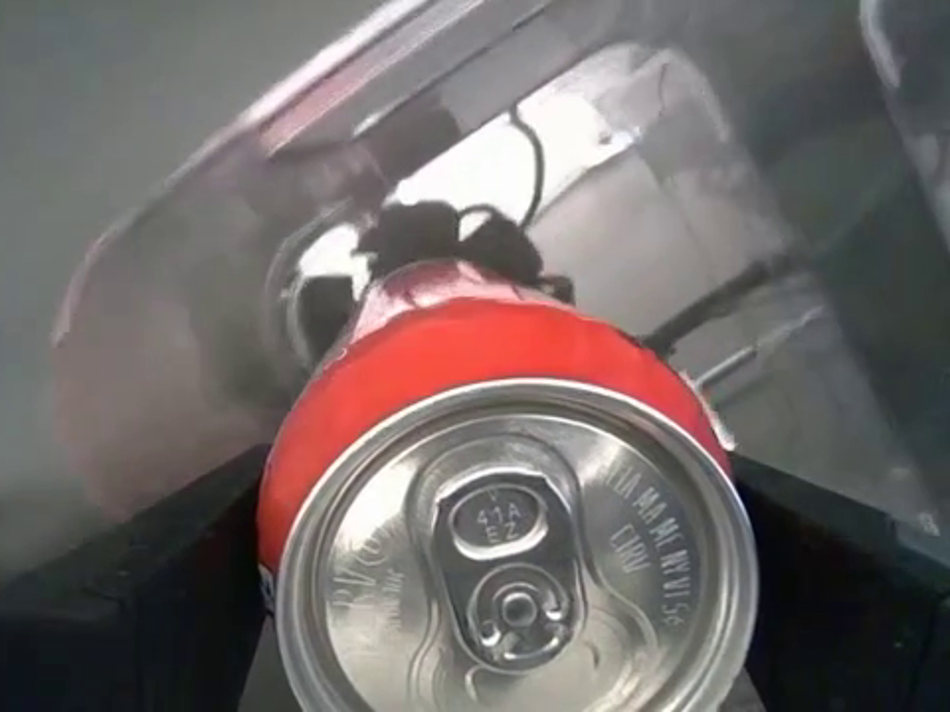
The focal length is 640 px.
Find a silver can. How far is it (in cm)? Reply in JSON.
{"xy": [517, 576], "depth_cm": 7.0}
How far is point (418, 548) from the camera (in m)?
0.07
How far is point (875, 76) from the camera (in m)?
0.19
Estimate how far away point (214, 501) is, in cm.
8.0
